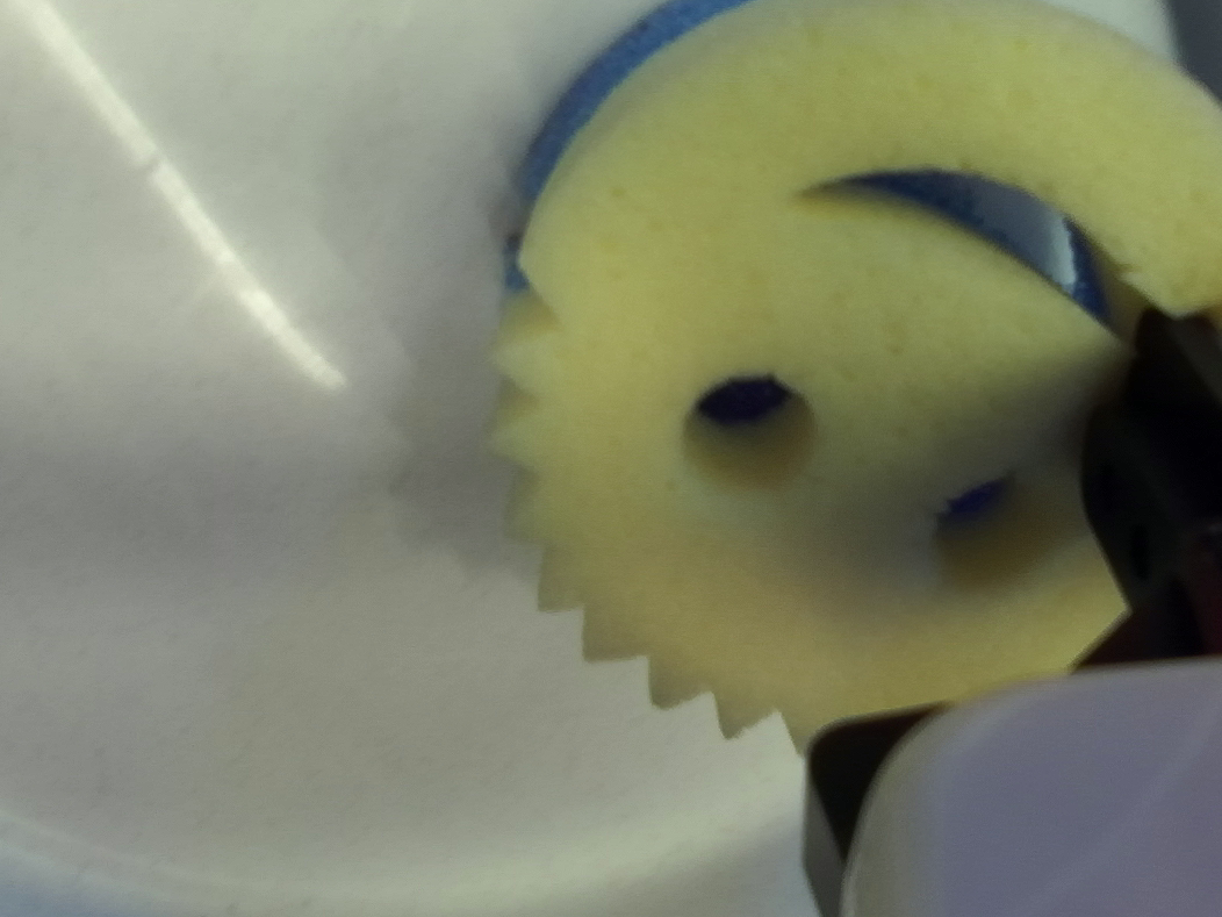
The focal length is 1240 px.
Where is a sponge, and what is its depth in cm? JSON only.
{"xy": [807, 292], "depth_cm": 14.1}
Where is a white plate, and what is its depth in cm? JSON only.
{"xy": [62, 686], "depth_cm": 18.1}
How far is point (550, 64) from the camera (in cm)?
16.2
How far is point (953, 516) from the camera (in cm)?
16.2
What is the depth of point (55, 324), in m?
0.16
